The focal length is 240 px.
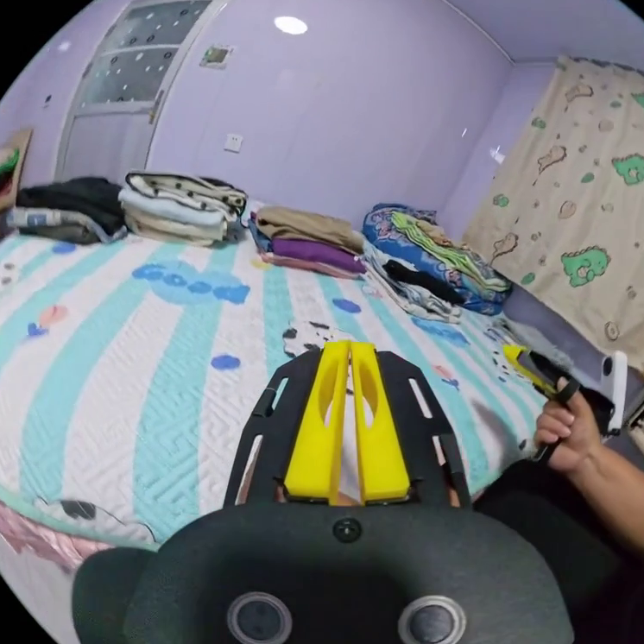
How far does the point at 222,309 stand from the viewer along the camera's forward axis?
17.46 inches

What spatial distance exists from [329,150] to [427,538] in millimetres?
1966

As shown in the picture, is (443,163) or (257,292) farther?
(443,163)

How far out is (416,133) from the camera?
1530mm

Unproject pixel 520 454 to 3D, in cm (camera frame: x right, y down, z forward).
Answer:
(41.0, 27.4, 34.4)

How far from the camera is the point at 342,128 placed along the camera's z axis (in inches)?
56.91

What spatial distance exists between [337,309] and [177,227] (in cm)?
51.3

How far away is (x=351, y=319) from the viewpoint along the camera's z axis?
0.595 m

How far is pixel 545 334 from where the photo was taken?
100.0cm

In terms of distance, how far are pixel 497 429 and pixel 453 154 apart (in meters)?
2.288

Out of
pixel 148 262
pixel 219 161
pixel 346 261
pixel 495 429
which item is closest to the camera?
pixel 495 429

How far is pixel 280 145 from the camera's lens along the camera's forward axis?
1440 mm

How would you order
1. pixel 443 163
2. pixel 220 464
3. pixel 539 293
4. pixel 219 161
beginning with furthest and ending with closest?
pixel 443 163 > pixel 219 161 > pixel 539 293 > pixel 220 464

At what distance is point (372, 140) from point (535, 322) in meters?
1.698

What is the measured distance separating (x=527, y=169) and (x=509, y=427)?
1.774 meters

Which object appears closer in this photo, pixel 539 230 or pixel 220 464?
pixel 220 464

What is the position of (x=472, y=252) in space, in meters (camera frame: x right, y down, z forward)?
(1.001, -0.492, 1.404)

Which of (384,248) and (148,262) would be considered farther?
(384,248)

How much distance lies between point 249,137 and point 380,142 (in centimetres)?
95.5

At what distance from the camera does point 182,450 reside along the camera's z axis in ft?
0.665

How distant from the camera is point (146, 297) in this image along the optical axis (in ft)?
1.271

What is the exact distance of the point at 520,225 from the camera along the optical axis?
44.73 inches

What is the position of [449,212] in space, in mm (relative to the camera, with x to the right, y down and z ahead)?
(1086, -988, 1832)
